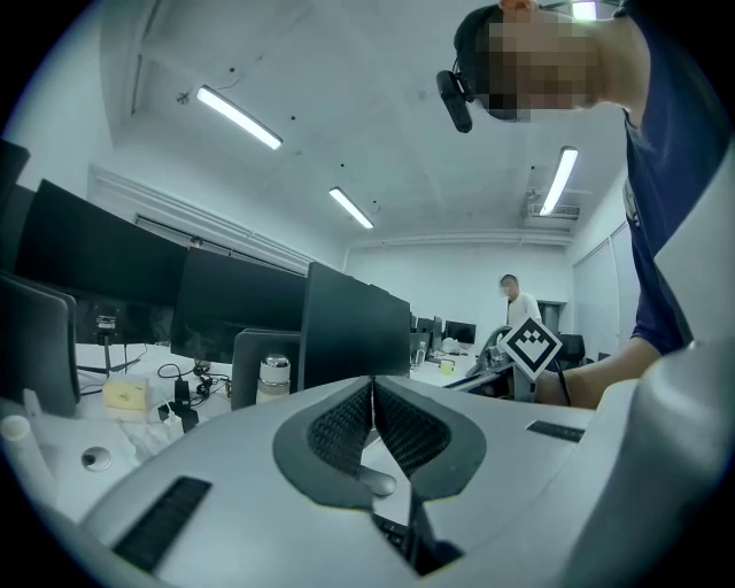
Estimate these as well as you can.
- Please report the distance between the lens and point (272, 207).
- 9.4 feet
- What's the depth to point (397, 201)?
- 10.5 feet
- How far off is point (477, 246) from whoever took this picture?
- 10.2 feet
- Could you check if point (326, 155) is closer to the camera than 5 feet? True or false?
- false
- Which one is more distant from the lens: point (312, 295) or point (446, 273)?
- point (446, 273)
